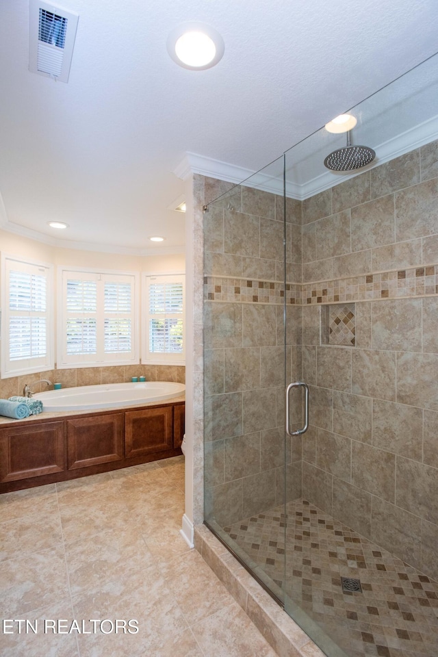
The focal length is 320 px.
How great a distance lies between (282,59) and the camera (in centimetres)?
137

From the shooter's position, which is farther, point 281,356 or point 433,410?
point 281,356

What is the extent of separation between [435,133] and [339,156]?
0.50 m

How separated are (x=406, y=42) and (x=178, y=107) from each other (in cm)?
105

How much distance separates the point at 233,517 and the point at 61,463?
6.60 feet

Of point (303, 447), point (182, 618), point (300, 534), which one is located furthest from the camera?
point (303, 447)

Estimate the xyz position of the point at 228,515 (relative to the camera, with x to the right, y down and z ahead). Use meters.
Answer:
(0.07, 1.27, 2.15)

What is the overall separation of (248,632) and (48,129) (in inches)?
115

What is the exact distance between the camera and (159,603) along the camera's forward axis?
1.76m

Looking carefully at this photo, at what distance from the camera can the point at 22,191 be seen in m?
2.74

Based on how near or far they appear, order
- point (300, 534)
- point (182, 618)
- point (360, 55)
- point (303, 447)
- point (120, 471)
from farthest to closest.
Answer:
point (120, 471) → point (303, 447) → point (300, 534) → point (182, 618) → point (360, 55)

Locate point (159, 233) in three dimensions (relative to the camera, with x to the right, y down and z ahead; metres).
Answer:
(-0.73, -1.18, 3.93)

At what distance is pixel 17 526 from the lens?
248 centimetres

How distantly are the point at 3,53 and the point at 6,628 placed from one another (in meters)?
2.71

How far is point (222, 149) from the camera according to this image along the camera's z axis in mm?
2094

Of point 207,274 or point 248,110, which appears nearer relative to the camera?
point 248,110

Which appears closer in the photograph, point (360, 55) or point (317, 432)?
point (360, 55)

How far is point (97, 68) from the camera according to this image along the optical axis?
141cm

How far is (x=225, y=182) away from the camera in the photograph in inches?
92.4

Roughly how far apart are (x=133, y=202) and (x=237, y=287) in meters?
1.48

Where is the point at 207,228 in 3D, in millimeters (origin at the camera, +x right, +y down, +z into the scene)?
(-79, -694, 2217)

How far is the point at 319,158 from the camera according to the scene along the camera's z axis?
6.61ft

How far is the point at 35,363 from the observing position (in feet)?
12.8
